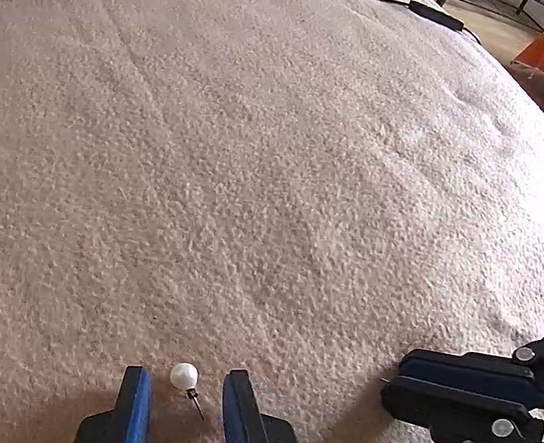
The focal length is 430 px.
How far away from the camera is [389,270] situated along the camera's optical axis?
0.591 ft

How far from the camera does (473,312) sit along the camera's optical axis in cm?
18.6

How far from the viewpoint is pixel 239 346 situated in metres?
0.139

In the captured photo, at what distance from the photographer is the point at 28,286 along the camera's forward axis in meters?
0.124

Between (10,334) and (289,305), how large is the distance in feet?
0.314

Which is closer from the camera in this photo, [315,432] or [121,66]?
[315,432]

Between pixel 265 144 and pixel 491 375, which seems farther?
pixel 265 144

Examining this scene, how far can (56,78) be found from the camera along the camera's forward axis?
0.184 meters

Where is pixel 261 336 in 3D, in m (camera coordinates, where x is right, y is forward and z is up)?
(-0.003, 0.143, -0.039)

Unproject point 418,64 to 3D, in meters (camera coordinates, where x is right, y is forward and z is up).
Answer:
(0.121, 0.319, 0.125)

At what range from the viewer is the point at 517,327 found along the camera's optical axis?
0.193 m

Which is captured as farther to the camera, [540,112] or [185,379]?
[540,112]

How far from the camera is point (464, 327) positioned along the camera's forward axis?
178 millimetres

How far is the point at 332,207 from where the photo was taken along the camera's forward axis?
0.190m

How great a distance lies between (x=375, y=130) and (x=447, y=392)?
15.0 cm

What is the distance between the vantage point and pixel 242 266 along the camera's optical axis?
157 millimetres

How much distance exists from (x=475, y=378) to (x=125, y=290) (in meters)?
0.125

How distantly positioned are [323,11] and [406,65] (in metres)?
0.076

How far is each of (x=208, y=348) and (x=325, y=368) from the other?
4.2 centimetres

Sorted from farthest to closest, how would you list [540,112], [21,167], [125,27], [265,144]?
[540,112] > [125,27] > [265,144] > [21,167]

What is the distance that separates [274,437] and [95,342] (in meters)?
0.067

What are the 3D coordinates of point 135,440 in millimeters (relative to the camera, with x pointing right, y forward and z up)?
(-28, 82, -47)

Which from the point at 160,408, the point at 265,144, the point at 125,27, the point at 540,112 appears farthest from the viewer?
the point at 540,112
